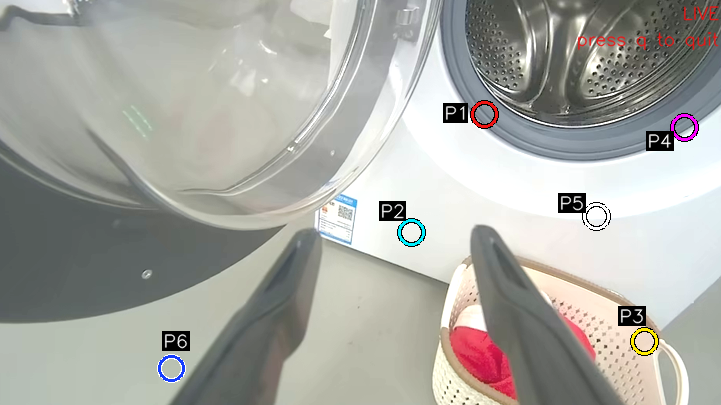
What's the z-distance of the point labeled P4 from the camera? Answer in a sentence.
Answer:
The point labeled P4 appears at a camera distance of 376 mm.
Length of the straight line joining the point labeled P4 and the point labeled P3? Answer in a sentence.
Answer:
The 3D distance between the point labeled P4 and the point labeled P3 comes to 289 mm.
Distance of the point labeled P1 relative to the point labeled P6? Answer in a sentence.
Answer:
The distance from the point labeled P6 to the point labeled P1 is 518 mm.
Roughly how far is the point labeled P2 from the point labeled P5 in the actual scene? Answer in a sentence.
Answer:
The point labeled P2 and the point labeled P5 are 265 mm apart.
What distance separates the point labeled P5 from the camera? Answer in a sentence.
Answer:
The camera is separated from the point labeled P5 by 463 mm.
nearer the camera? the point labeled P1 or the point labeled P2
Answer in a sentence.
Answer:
From the camera's viewpoint, the closer of the point labeled P1 and the point labeled P2 is the point labeled P1.
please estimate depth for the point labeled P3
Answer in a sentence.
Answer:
The range from the camera to the point labeled P3 is 476 mm.
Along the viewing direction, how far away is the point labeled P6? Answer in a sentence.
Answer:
The camera sees the point labeled P6 at a depth of 517 mm.
